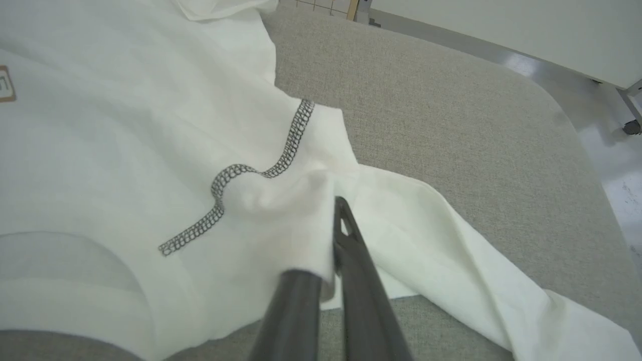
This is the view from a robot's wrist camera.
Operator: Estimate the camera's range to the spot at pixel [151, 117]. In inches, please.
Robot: 5.6 inches.
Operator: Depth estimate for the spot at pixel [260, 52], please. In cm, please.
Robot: 20.5 centimeters.
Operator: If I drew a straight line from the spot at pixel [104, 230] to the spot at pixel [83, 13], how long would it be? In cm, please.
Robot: 17.0 centimeters.
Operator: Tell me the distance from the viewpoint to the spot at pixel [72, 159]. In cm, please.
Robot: 13.3 centimeters.
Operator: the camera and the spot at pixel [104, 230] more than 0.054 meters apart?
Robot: Yep.
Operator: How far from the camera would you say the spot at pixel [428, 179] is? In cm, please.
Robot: 17.9 centimeters.
